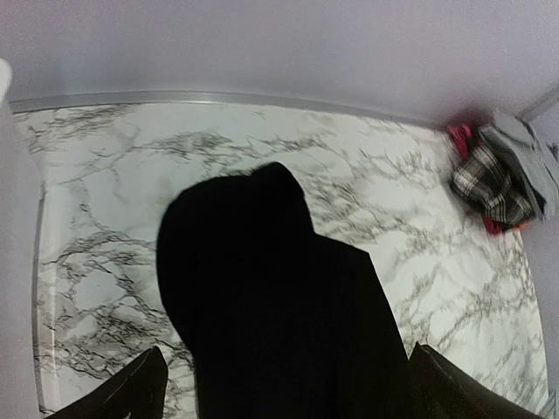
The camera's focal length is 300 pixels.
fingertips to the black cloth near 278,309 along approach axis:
17.4 cm
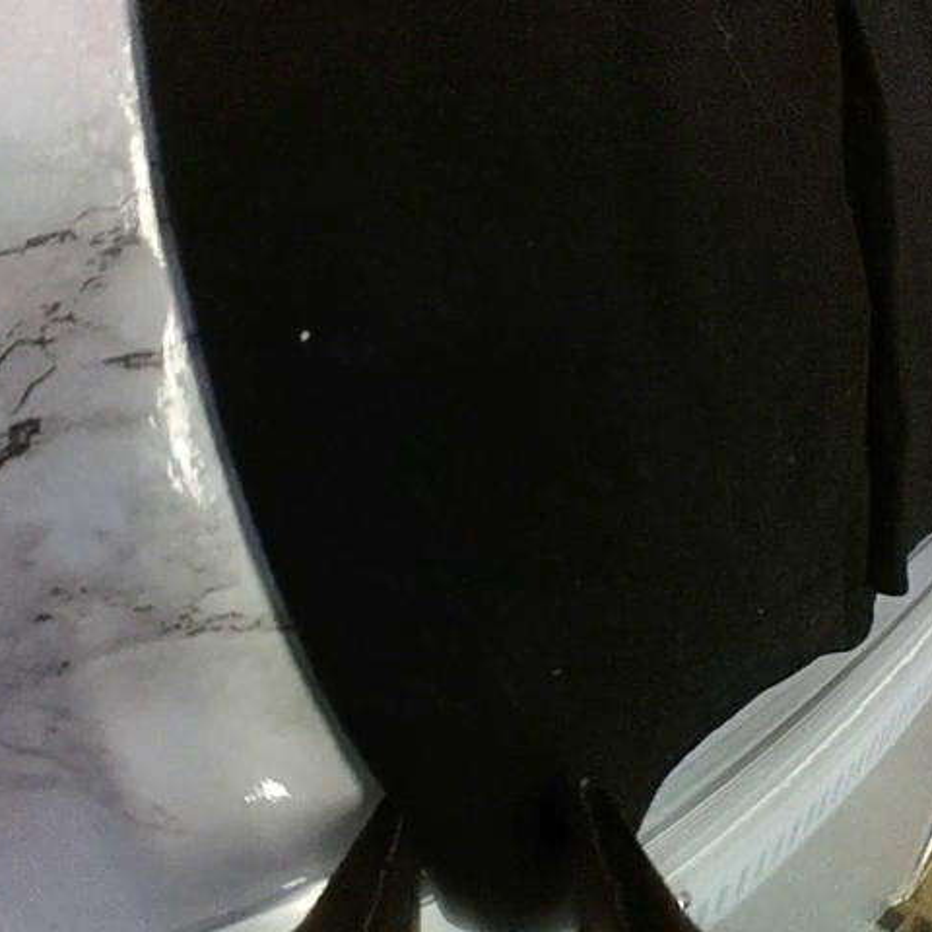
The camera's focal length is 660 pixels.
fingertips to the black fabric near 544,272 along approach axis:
3.0 cm
